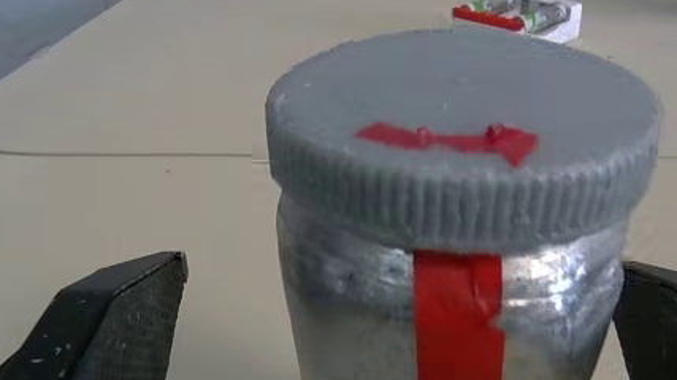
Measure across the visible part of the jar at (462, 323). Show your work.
Real size ≈ 3.7 cm
Edge pixels: (292, 323), (608, 323)
Apparent size = 608 - 292 = 316 px
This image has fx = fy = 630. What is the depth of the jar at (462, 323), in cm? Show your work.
Distance = focal length * real size / apparent size = 630 * 3.7 / 316 = 7.4 cm
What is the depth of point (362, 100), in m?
0.071
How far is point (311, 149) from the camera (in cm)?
6.3
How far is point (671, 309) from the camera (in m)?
0.080
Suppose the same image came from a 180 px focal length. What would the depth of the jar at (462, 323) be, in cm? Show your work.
Distance = focal length * real size / apparent size = 180 * 3.7 / 316 = 2.1 cm
